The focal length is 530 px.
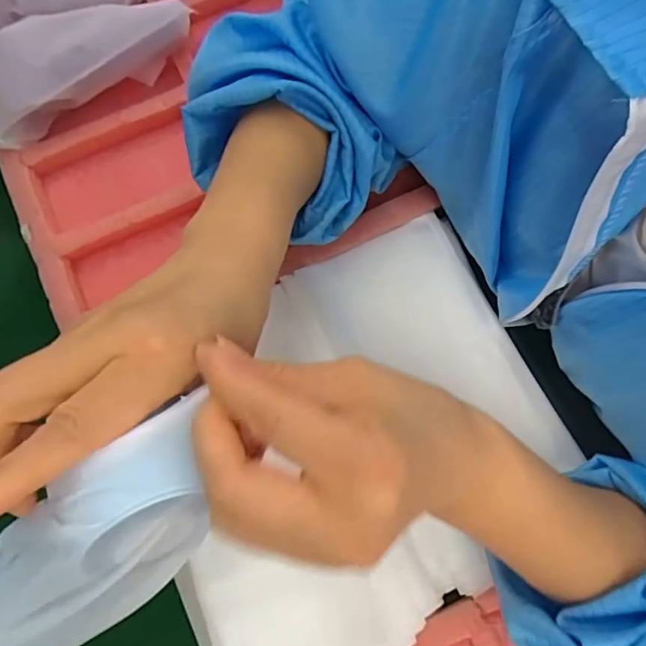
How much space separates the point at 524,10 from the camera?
20.5 cm

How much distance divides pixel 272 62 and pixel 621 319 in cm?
24.5

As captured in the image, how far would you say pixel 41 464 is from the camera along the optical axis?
7.29 inches

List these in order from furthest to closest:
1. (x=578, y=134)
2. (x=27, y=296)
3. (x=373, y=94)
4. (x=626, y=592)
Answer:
(x=27, y=296)
(x=373, y=94)
(x=626, y=592)
(x=578, y=134)

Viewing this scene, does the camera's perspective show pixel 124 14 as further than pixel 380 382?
Yes

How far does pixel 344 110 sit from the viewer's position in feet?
1.018

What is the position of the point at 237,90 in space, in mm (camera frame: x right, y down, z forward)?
(-51, -143, 317)

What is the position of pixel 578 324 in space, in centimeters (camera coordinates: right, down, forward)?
(14.9, 0.0, 29.9)

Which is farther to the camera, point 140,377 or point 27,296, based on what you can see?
point 27,296

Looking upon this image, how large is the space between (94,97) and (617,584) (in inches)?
19.17

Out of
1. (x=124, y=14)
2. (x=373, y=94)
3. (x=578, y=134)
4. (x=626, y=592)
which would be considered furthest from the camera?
(x=124, y=14)

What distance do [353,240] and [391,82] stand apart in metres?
0.131

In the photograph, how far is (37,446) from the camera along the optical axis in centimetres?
18.7

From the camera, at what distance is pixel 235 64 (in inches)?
12.63

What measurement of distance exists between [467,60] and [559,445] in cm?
25.8

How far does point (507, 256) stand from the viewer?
0.328 m

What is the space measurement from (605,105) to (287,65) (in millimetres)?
177

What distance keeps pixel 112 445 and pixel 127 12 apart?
363 mm

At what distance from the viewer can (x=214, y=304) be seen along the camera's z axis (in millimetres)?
233

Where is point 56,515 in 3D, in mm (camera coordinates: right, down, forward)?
(-91, 65, 196)

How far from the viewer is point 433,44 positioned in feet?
0.866

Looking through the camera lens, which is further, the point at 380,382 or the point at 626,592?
the point at 626,592

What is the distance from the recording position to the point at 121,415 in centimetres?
19.8
